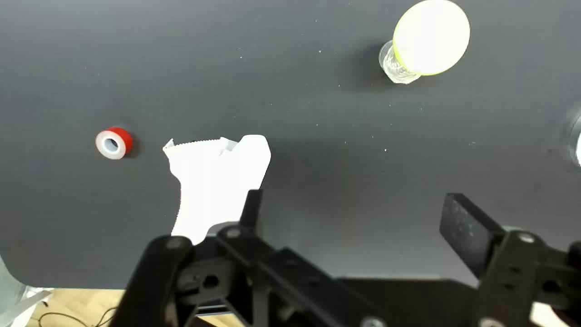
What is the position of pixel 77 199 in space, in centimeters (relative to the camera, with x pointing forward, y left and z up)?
(64.5, 41.5, -6.6)

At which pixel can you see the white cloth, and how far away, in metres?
[217, 181], 0.358 metres

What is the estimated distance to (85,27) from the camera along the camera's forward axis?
513 mm

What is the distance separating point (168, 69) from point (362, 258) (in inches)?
19.32

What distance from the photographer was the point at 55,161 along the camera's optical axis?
2.011 feet

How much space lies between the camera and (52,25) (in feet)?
1.689

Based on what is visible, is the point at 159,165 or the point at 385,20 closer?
the point at 385,20

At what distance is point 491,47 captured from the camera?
0.483 m

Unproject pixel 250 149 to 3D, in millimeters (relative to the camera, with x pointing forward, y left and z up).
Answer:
(393, 50, 19)

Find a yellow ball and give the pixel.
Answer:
[431,38]

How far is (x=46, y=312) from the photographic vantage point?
1872 mm

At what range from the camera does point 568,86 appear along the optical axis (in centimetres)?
49.8

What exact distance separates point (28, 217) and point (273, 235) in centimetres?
49.7

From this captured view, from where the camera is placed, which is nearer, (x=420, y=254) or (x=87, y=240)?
(x=420, y=254)

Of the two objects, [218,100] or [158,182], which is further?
[158,182]

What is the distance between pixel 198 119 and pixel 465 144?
443 mm

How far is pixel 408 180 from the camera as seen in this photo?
578 millimetres

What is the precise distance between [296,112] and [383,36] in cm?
17.2

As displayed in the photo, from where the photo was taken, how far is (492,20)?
0.470 m
